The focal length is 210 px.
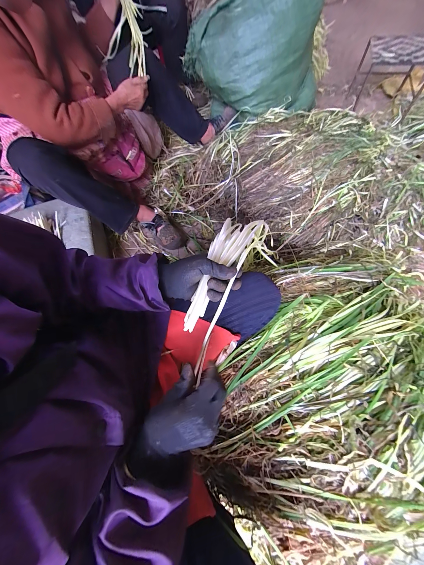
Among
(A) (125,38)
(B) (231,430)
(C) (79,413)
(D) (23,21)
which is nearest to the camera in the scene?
(C) (79,413)

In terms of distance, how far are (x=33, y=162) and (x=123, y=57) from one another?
589 mm

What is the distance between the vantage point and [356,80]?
115.0 centimetres

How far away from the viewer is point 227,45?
0.82 metres

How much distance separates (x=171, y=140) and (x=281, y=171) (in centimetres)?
72.6

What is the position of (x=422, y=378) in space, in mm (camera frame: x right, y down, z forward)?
(402, 184, 396)

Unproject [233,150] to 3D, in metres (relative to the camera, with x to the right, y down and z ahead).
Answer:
(0.084, -0.521, 0.834)

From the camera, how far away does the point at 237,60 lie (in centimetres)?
81.7

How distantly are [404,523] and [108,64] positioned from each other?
4.989ft

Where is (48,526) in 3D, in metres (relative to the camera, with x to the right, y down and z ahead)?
(-0.133, 0.199, 0.168)

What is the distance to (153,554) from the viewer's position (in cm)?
22.1

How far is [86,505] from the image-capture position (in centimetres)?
21.3

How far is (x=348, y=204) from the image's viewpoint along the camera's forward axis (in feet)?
2.39

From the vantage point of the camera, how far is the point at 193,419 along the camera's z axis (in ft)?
0.82

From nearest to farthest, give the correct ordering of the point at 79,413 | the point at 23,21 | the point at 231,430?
the point at 79,413 < the point at 231,430 < the point at 23,21

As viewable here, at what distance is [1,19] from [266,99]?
0.82 m

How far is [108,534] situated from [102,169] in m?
0.92

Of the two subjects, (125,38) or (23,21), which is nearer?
(23,21)

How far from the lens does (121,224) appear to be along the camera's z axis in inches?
29.27

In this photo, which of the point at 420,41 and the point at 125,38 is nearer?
the point at 125,38

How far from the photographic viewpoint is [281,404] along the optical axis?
0.40 m

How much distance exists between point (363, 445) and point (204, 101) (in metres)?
1.70

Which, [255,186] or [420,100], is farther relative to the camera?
[420,100]
